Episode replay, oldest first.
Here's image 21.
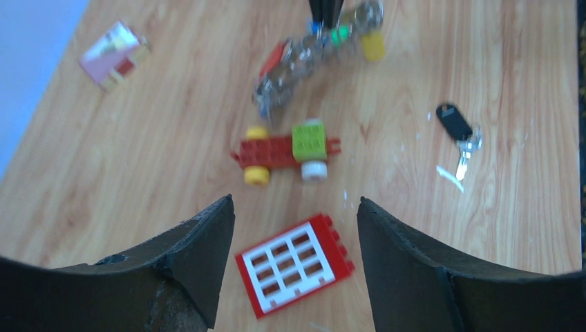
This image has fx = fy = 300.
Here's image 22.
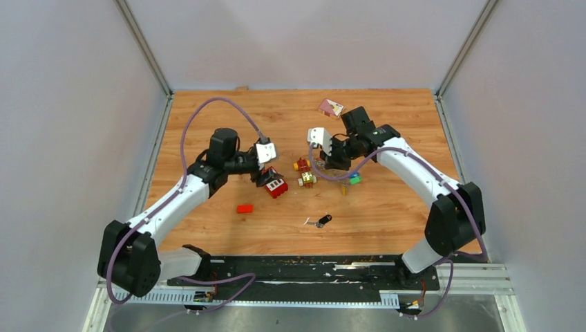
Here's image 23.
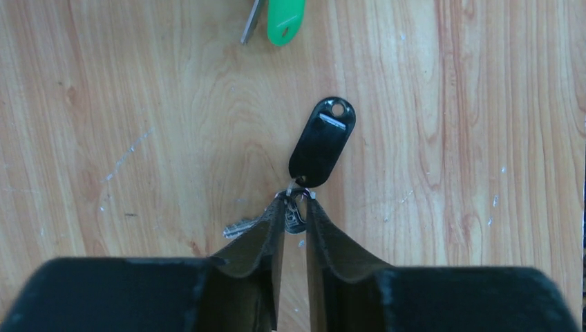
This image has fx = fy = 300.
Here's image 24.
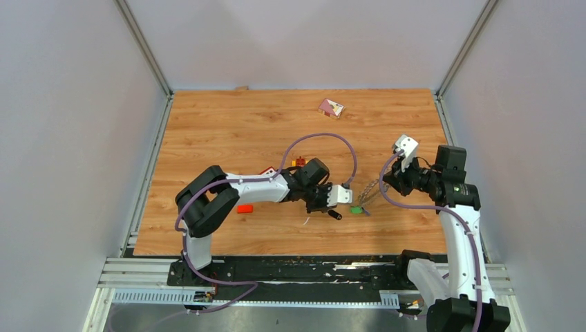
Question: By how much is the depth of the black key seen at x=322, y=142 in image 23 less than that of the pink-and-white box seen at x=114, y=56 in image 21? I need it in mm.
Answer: 276

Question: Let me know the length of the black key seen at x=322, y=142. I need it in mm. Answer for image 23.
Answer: 49

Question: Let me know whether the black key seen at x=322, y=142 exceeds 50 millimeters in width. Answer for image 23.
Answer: no

